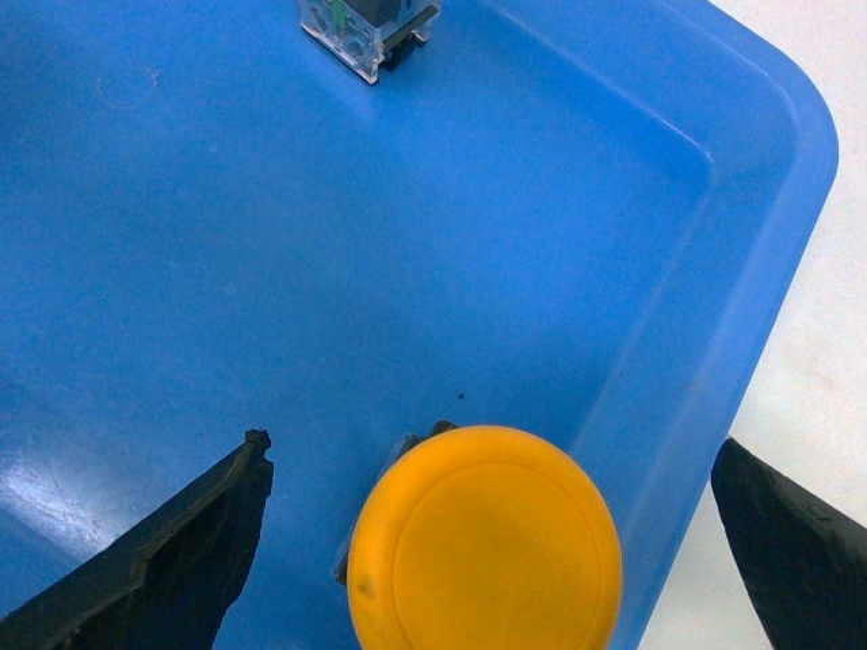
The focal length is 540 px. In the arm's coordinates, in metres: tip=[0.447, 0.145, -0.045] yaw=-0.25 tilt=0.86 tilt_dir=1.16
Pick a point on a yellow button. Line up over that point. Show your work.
Yellow button: at (485, 540)
Where the gripper would land: (490, 461)
Offset right in the picture: about -0.008 m
Offset up in the picture: about -0.013 m
Picture right, in the arm's axes = (cos(yaw), sin(yaw)) = (cos(-0.25), sin(-0.25)) = (0.969, -0.247)
Picture up, in the arm's axes = (-sin(yaw), cos(yaw)) = (0.247, 0.969)
Move = offset right * picture right + offset up * picture up = -0.008 * (0.969, -0.247) + (-0.013) * (0.247, 0.969) = (-0.011, -0.011) m
Target = tip + move = (0.447, 0.145) + (-0.011, -0.011) = (0.436, 0.134) m
Distance to move = sqrt((-0.011)^2 + (-0.011)^2) = 0.016 m
Lined up to begin with (within 0.02 m)? 0.016 < 0.02, so yes
